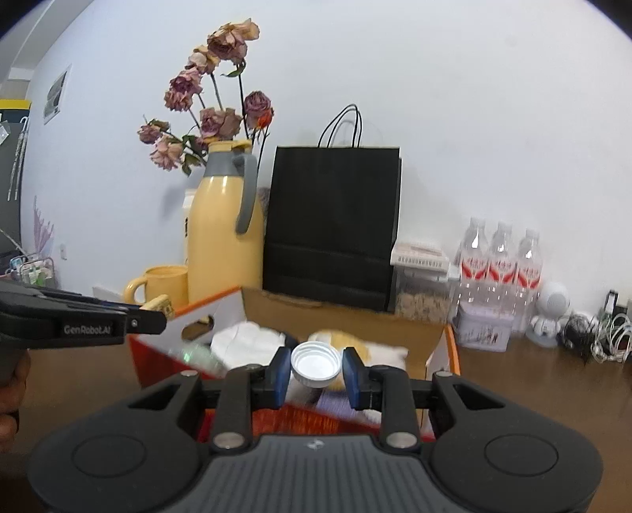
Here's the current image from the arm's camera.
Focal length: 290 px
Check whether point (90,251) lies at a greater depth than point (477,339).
yes
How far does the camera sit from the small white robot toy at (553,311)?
0.459 metres
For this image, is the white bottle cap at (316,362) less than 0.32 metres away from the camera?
yes
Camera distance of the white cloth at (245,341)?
0.311 metres
